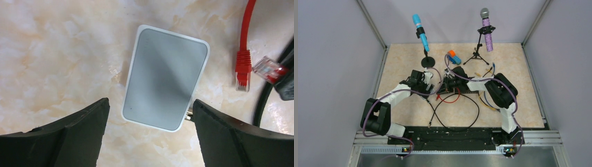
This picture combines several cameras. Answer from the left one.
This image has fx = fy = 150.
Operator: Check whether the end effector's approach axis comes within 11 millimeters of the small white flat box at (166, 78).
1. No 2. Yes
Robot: 1
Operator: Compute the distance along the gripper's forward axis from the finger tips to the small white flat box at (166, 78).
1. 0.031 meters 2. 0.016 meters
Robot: 2
